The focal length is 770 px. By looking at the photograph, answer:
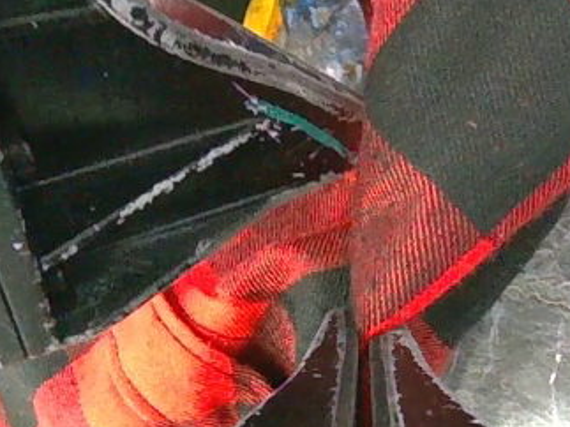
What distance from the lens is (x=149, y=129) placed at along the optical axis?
0.13 m

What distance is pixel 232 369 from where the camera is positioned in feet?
0.54

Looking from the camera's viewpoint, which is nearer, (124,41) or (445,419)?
(445,419)

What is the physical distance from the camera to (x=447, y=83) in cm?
12.7

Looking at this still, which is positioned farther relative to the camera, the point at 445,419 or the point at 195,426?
the point at 195,426

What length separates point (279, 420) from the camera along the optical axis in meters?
0.09

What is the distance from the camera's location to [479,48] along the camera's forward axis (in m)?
0.12

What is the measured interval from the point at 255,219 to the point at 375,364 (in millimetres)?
50

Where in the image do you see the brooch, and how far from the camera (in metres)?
(309,11), 0.169 metres

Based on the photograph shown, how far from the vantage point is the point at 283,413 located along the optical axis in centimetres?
9.3

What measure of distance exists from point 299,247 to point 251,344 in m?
0.02

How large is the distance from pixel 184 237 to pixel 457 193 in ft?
0.17

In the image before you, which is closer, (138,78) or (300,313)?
(138,78)

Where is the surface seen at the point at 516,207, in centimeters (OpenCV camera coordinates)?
(3.9, -0.1, 12.6)

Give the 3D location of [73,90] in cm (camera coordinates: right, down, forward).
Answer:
(-3.0, -1.8, 11.5)

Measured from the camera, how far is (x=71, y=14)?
0.346 feet

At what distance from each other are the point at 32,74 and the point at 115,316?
47 mm

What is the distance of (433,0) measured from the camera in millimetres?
126
